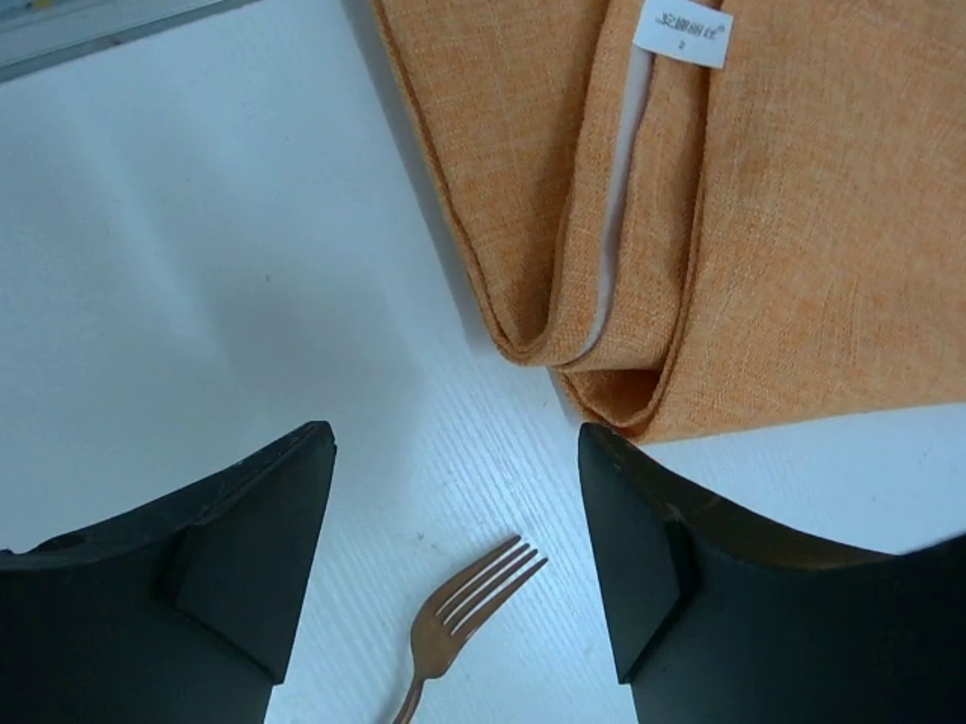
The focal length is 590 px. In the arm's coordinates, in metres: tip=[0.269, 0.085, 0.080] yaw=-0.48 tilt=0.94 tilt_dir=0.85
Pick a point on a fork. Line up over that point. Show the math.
Fork: pixel (461, 604)
Going straight down, the gripper lands at: (408, 416)
Error right in the image ≈ 0.020 m
Error up in the image ≈ -0.074 m
Image right, in the arm's axes = (cos(yaw), sin(yaw)) = (cos(-0.48), sin(-0.48)) = (0.887, -0.462)
Image up, in the arm's axes = (-sin(yaw), cos(yaw)) = (0.462, 0.887)
Move = error right × image right + error up × image up = 0.020 × (0.887, -0.462) + (-0.074) × (0.462, 0.887) = (-0.016, -0.075) m
New position = tip + move = (0.269, 0.085) + (-0.016, -0.075) = (0.253, 0.010) m
Length of the move = √((-0.016)² + (-0.075)²) = 0.077 m
Lined up before moving (within 0.02 m)? 0.077 ≥ 0.02, so no
